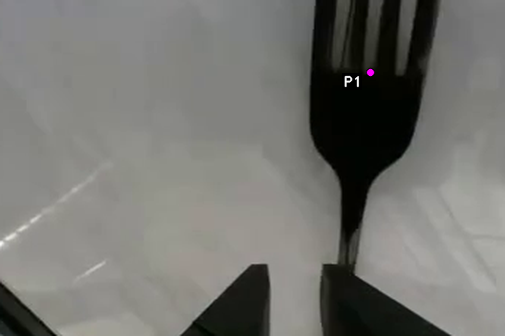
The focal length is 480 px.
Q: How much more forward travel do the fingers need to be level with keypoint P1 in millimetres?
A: 13
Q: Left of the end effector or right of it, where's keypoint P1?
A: right
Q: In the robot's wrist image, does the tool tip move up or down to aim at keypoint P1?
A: up
